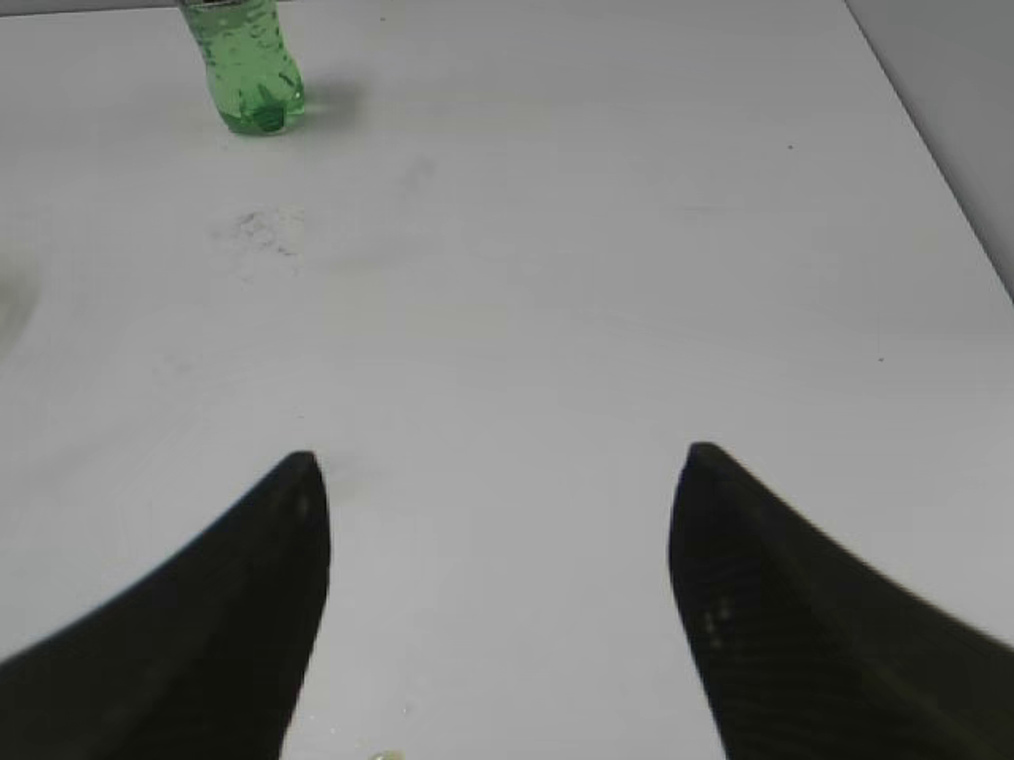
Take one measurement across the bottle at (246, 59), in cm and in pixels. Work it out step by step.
Actual size ≈ 5.2 cm
Edges: (206, 73), (284, 46)
Apparent size = √((284 − 206)² + (73 − 46)²) = 83 px
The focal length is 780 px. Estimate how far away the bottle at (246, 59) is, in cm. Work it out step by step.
Distance = focal length × actual size / apparent size = 780 × 5.2 / 83 = 48.9 cm
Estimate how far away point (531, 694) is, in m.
0.315
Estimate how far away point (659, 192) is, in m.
0.488
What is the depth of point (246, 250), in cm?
46.7
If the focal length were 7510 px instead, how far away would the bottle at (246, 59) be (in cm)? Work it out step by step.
Distance = focal length × actual size / apparent size = 7510 × 5.2 / 83 = 470.5 cm
